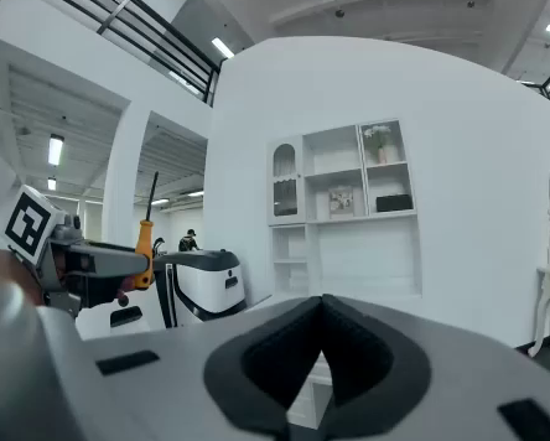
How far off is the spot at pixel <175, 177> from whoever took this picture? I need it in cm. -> 391.4
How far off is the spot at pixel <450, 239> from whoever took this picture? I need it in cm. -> 88.8
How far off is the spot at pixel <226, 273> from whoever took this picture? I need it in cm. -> 139.5
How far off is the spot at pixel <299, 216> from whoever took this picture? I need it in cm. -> 122.0
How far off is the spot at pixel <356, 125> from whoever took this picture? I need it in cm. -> 105.0
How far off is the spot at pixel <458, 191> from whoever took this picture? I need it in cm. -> 85.4
